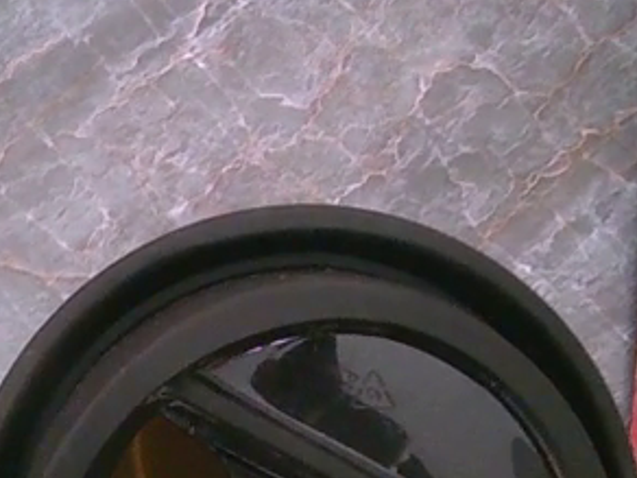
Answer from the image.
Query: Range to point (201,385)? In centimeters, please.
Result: 9.4
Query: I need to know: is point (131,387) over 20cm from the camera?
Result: No.
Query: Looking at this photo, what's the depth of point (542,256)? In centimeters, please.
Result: 22.6
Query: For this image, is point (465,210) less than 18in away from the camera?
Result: Yes.
